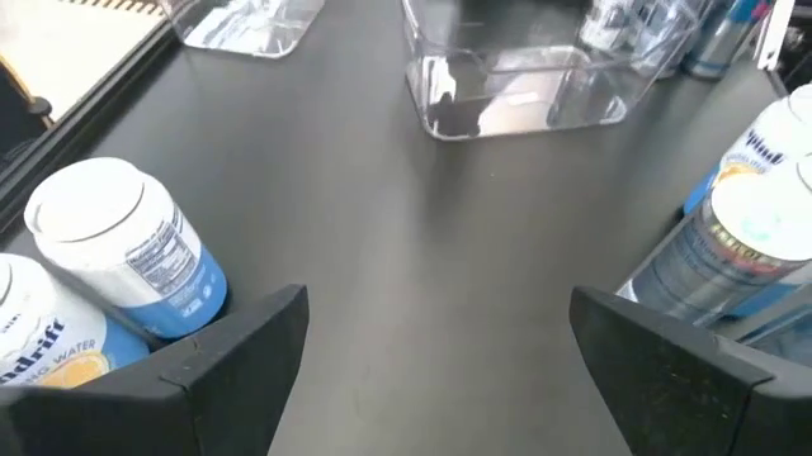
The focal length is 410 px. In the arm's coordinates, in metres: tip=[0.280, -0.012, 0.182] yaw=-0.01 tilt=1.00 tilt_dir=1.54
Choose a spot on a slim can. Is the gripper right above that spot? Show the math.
Slim can: at (740, 245)
Going straight down, the gripper lands at: (414, 441)
Gap right in the image ≈ 0.149 m
Gap up in the image ≈ 0.061 m
Image right, in the arm's axes = (cos(yaw), sin(yaw)) = (cos(-0.01), sin(-0.01)) = (1.000, -0.010)
Image up, in the arm's axes = (-sin(yaw), cos(yaw)) = (0.010, 1.000)
Move = gap right × image right + gap up × image up = 0.149 × (1.000, -0.010) + 0.061 × (0.010, 1.000) = (0.150, 0.060) m
Goal = tip + move = (0.280, -0.012) + (0.150, 0.060) = (0.430, 0.048) m
Length of the move = √(0.150² + 0.060²) = 0.162 m
Lined up (within 0.02 m)? 0.162 ≥ 0.02, so no
